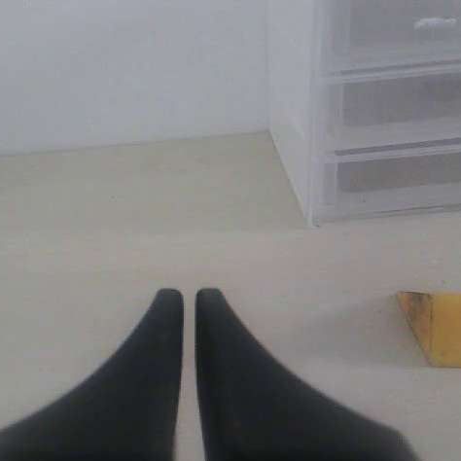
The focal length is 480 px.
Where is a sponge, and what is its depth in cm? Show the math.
Position in the image: (447, 328)
Edges: (442, 293), (442, 367)
Apparent size = 367 - 293 = 74 px
Real size ≈ 5.1 cm
Depth = focal length · real size / apparent size = 480 · 5.1 / 74 = 33.1 cm
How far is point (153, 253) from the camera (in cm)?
46.4
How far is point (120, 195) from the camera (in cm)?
57.0
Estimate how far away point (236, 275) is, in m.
0.42
